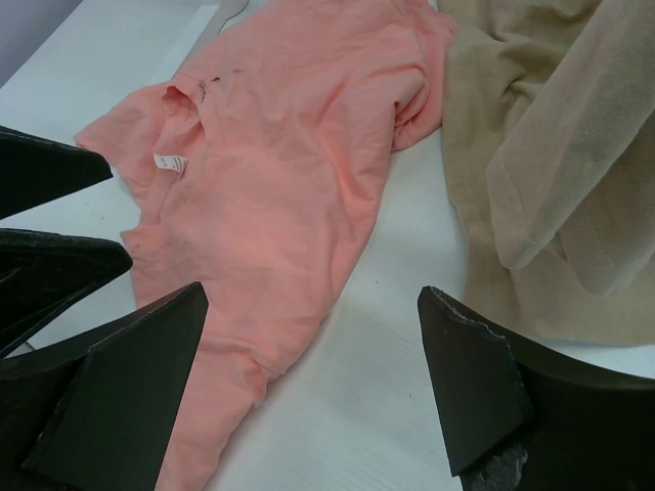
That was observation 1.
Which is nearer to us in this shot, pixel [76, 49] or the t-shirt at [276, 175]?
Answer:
The t-shirt at [276, 175].
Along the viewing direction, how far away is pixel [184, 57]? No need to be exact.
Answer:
18 inches.
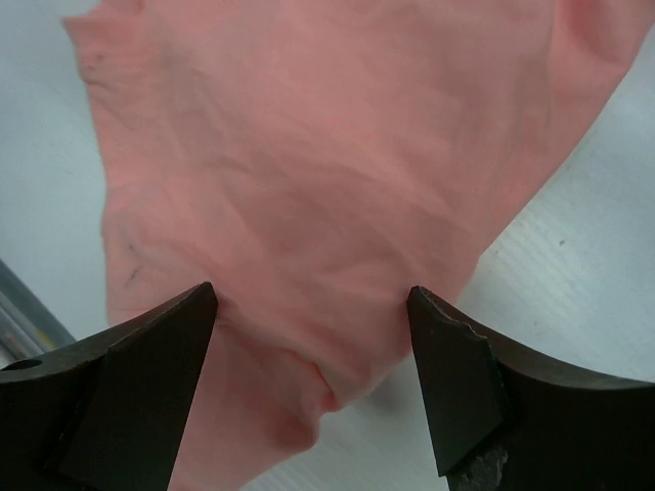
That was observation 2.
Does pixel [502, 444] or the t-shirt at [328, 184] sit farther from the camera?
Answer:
The t-shirt at [328, 184].
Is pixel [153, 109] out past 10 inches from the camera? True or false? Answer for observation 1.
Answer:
True.
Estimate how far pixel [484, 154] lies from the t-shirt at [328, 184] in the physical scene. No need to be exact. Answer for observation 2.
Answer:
2 inches.
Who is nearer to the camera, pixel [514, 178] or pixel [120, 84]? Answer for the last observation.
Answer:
Pixel [514, 178].
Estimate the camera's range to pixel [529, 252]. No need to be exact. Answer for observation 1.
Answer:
6 inches.
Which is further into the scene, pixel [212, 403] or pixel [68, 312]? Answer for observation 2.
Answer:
Pixel [68, 312].
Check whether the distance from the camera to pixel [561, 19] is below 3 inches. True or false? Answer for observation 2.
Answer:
False.
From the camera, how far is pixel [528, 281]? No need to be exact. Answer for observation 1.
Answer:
10 inches.
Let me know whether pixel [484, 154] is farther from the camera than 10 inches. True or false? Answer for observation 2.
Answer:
False.
